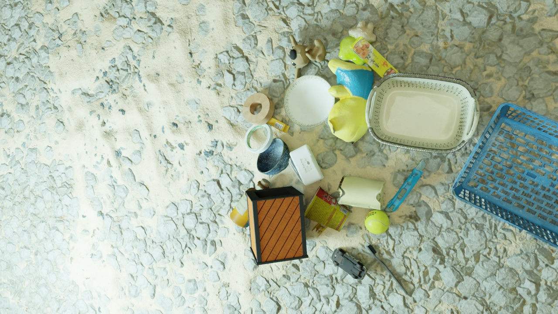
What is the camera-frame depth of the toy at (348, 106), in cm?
105.8
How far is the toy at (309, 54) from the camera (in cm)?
111.4
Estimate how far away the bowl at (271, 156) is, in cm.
116.7
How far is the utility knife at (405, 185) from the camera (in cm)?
108.4
